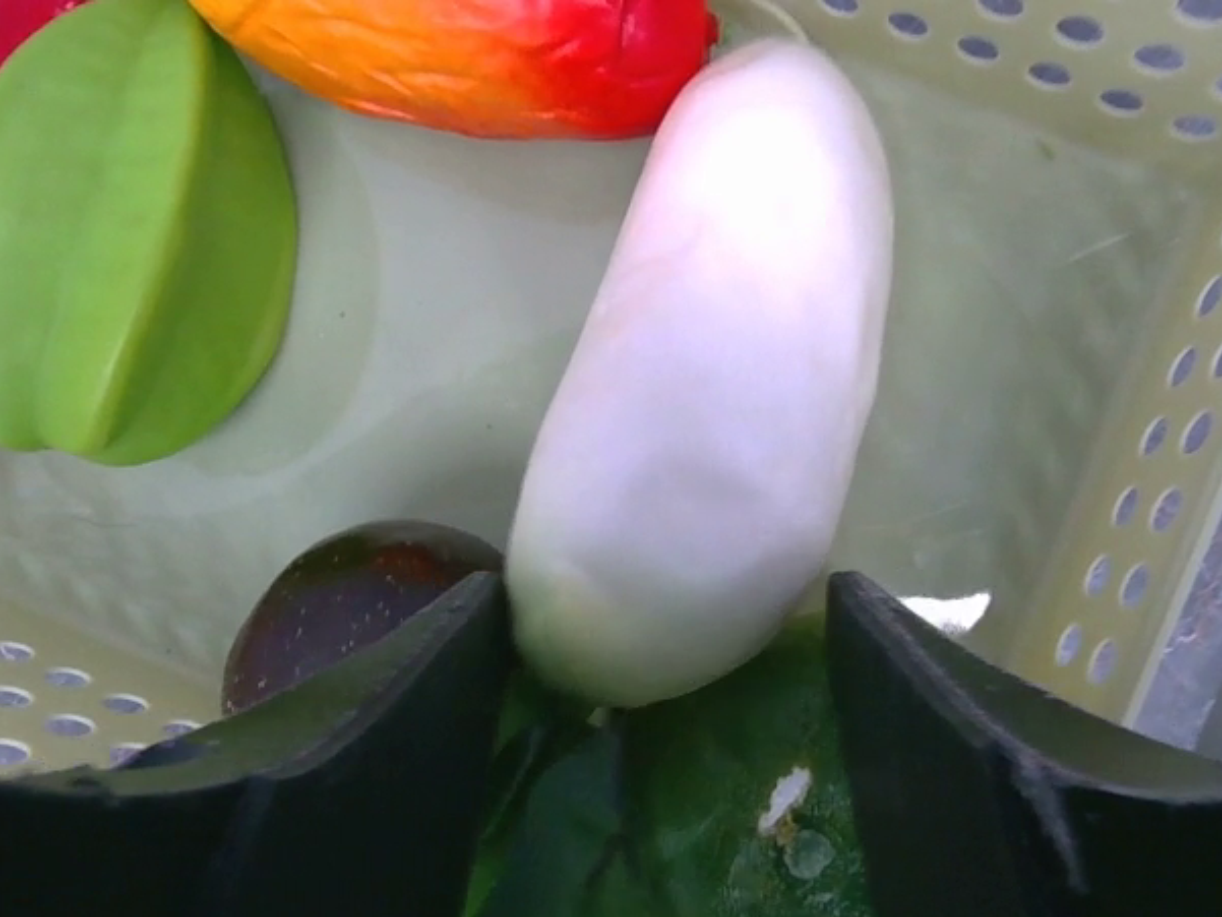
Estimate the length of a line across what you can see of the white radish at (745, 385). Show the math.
Actual size ≈ 4.6 cm
Edge pixels: (580, 336), (864, 422)
Size in the image = √((864 − 580)² + (422 − 336)²) = 297 px
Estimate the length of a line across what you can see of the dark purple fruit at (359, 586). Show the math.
Actual size ≈ 4.7 cm
Edge pixels: (230, 653), (464, 533)
Size in the image = √((464 − 230)² + (653 − 533)²) = 263 px
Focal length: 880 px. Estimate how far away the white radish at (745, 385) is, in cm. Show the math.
Depth = focal length × actual size ÷ size in the image = 880 × 4.6 ÷ 297 = 13.6 cm
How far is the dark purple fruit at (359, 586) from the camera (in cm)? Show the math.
Depth = focal length × actual size ÷ size in the image = 880 × 4.7 ÷ 263 = 15.7 cm
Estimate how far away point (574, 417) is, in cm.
13.0
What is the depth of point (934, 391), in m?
0.196
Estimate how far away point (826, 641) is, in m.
0.147
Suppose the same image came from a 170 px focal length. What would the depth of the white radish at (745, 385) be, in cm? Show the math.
Depth = focal length × actual size ÷ size in the image = 170 × 4.6 ÷ 297 = 2.6 cm
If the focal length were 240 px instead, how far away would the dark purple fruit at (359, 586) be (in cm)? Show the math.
Depth = focal length × actual size ÷ size in the image = 240 × 4.7 ÷ 263 = 4.3 cm
